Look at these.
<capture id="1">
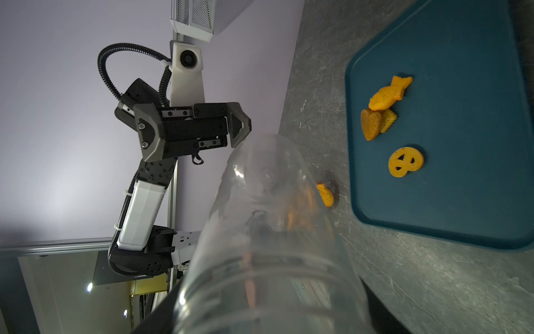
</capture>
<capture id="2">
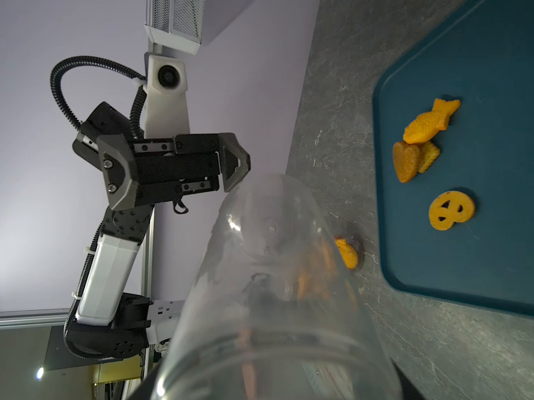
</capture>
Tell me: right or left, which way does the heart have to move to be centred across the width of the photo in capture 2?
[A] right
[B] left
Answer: B
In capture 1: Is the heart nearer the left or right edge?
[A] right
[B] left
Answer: A
